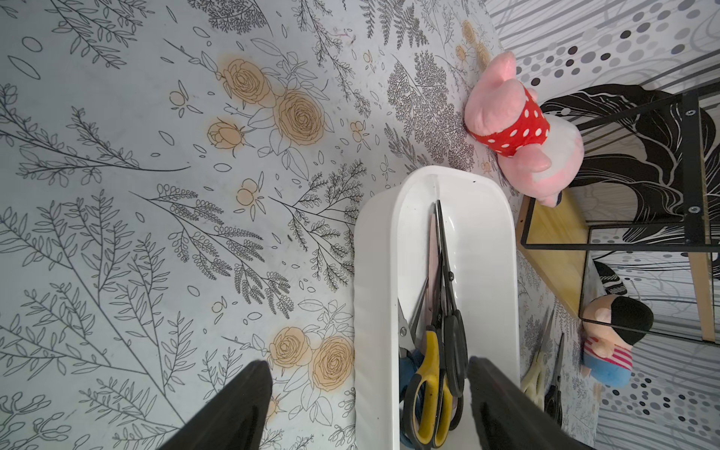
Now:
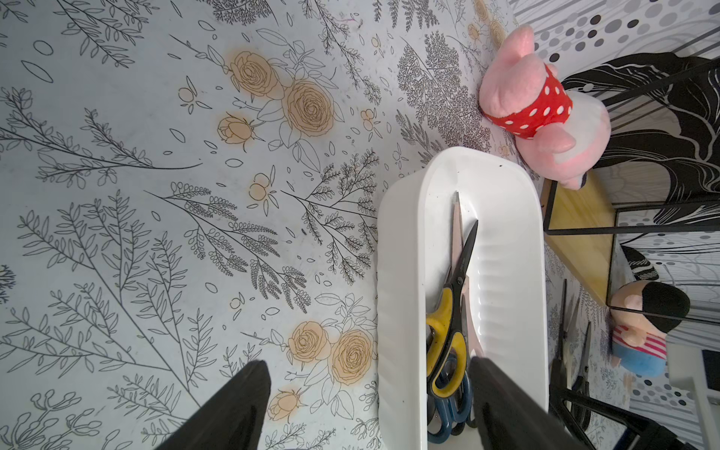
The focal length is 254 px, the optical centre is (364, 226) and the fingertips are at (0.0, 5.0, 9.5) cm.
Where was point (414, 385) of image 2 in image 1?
[387, 400]
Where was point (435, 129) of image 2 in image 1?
[421, 144]
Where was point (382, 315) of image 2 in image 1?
[361, 325]
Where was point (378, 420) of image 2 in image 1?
[355, 428]
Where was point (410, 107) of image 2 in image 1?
[399, 121]
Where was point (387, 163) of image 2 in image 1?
[374, 174]
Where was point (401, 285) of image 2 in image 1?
[382, 293]
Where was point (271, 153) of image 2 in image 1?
[260, 160]
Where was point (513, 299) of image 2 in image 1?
[488, 309]
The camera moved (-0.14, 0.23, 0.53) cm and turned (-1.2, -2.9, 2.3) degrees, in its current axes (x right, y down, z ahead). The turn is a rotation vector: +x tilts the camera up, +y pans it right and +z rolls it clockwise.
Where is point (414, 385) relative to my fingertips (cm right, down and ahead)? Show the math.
Same point in image 1: (387, 400)
Lens distortion: small
With the camera's turn undone = (387, 400) rotated by (1.2, 2.9, -2.3) degrees = (406, 392)
Disparity in x = 406 - 414 = -8 px, too small to triangulate
Depth ≈ 14.8 cm
Right of the camera ≈ 2.9 cm
Down from the camera ≈ 8.7 cm
Offset = (right, down, depth) - fingertips = (2.9, 8.7, 14.8) - (0.0, 5.0, 9.5) = (2.9, 3.7, 5.3) cm
Is that point where the fingertips would close? no
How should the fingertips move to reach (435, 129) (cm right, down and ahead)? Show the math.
Same point in image 1: (421, 144)
Lens distortion: small
With the camera's turn undone = (421, 144) rotated by (1.2, 2.9, -2.3) degrees = (432, 134)
Disparity in y = 134 - 129 = 5 px, too small to triangulate
Depth ≈ 25.5 cm
Right of the camera ≈ 7.1 cm
Down from the camera ≈ -9.1 cm
Offset = (right, down, depth) - fingertips = (7.1, -9.1, 25.5) - (0.0, 5.0, 9.5) = (7.1, -14.1, 16.0) cm
Is that point where the fingertips would close? no
